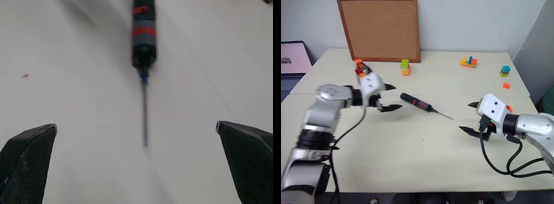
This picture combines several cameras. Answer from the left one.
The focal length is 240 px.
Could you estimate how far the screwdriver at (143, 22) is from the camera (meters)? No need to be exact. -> 0.31 m
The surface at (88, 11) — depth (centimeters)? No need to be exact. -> 32 cm
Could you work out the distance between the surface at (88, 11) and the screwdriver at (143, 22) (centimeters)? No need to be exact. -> 8 cm
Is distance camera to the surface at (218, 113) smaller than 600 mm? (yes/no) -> yes
